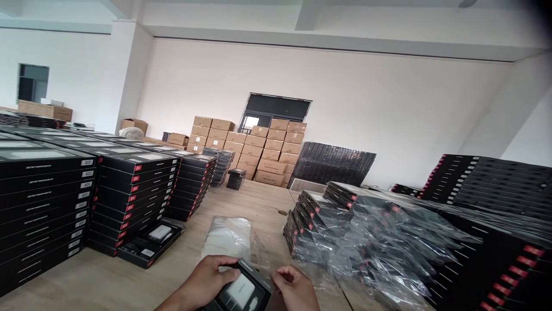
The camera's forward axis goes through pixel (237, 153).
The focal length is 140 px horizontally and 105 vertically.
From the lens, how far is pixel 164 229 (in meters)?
0.463

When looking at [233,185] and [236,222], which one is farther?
[233,185]

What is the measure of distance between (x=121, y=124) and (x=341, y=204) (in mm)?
4004

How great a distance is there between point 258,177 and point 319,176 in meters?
1.151

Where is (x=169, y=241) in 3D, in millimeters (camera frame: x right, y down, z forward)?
(-207, 356, 418)

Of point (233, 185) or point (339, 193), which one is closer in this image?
point (339, 193)

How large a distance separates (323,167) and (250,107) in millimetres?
2043

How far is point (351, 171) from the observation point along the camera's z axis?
7.812 ft

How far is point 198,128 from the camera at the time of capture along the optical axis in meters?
2.618

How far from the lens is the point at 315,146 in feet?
8.205

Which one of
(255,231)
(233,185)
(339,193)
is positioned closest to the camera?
(339,193)

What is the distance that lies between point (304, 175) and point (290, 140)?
0.818 metres

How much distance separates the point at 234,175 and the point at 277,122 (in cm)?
167.5

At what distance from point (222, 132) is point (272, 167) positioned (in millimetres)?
1215

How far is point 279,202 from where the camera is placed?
929 millimetres

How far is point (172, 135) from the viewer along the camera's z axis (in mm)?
3198

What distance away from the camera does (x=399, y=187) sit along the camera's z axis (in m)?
1.051

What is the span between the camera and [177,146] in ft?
9.867

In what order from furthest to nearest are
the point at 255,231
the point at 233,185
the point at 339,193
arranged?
1. the point at 233,185
2. the point at 255,231
3. the point at 339,193

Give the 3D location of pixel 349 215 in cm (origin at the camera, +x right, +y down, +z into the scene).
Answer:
(32.5, 24.1, 40.2)

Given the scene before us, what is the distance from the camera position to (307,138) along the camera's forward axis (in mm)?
2924

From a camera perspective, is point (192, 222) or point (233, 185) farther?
point (233, 185)

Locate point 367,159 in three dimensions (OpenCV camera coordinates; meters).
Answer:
(2.289, 0.139, 2.430)
